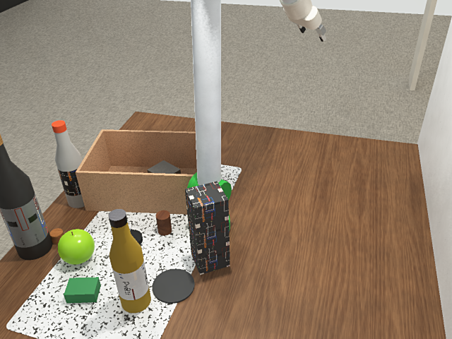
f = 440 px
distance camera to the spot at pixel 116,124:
295 cm
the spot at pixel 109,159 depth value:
126 cm
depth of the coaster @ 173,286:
91 cm
